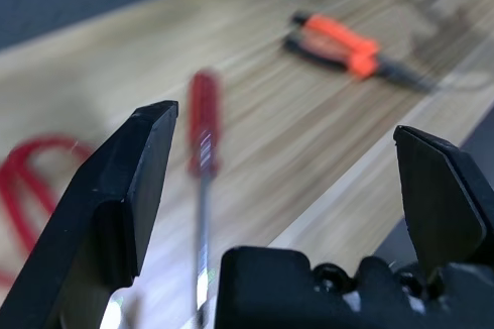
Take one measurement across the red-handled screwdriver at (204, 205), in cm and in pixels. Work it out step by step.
True size ≈ 18.2 cm
Endpoints: (204, 71), (204, 325)
Size in pixels = 325 - 71 = 254 px
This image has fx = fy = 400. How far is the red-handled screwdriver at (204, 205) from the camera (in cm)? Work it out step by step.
Distance = focal length * true size / size in pixels = 400 * 18.2 / 254 = 28.7 cm
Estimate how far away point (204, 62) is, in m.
0.34
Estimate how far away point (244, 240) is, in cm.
25.5
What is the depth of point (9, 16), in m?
0.28
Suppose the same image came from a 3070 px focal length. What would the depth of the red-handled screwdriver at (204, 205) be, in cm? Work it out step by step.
Distance = focal length * true size / size in pixels = 3070 * 18.2 / 254 = 220.0 cm
